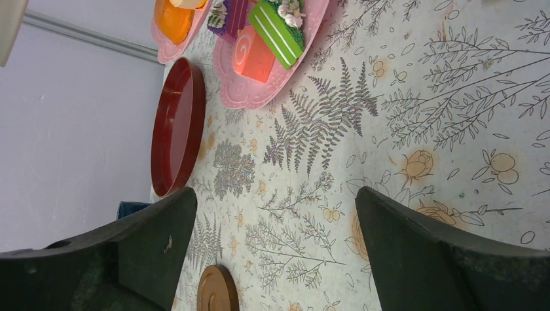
(1) Work out how far the spot at (133,181) is from the camera's viewpoint.
Solution: It's about 817 mm away.
(2) How far from the spot at (302,10) is the spot at (133,181)?
Solution: I'd say 720 mm.
(3) Taking 390 mm as the threshold, is the spot at (133,115) beyond it from the camera?
Solution: yes
(4) camera to the spot at (350,44) distance pls
Solution: Maybe 243 mm.
(5) Does the spot at (128,182) or the spot at (302,10) sit farther from the camera?
Solution: The spot at (128,182).
